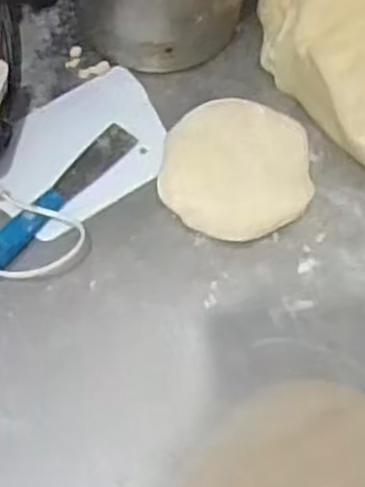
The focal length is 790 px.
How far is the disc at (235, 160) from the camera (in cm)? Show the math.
Endpoints: (156, 185), (314, 185)
True size ≈ 11.2 cm
Size in the image = 314 − 156 = 158 px
Depth = focal length × true size ÷ size in the image = 790 × 11.2 ÷ 158 = 56.0 cm
